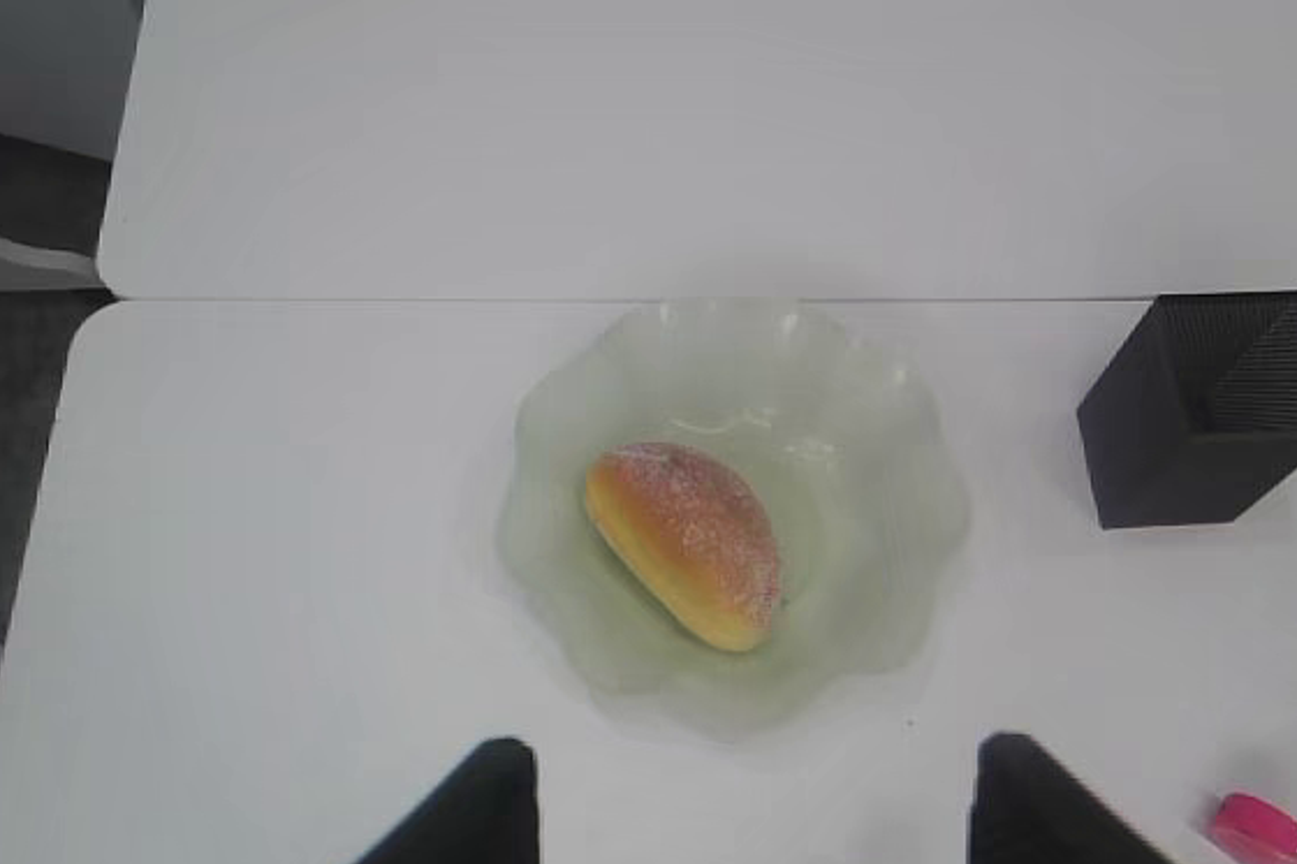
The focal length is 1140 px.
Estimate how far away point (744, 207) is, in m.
0.663
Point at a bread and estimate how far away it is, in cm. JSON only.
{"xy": [684, 522], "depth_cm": 50.9}
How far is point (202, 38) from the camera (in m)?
0.691
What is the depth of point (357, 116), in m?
0.674
